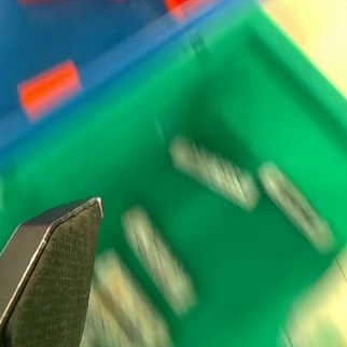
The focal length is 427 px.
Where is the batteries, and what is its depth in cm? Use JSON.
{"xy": [158, 259], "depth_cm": 20.3}
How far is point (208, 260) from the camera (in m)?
0.21
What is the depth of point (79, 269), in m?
0.09
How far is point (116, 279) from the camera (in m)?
0.20
